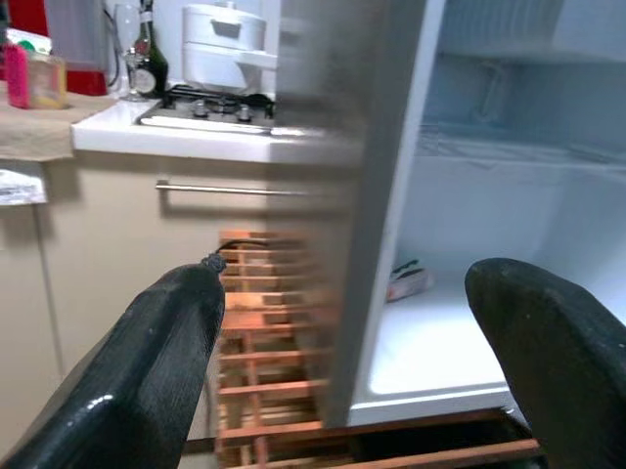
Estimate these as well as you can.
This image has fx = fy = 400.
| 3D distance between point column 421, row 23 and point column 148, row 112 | 23.4 inches. |
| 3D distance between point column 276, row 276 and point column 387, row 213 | 13.5 inches. |
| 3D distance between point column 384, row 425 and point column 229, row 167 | 18.1 inches. |
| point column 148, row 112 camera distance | 26.9 inches. |
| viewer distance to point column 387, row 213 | 10.3 inches. |
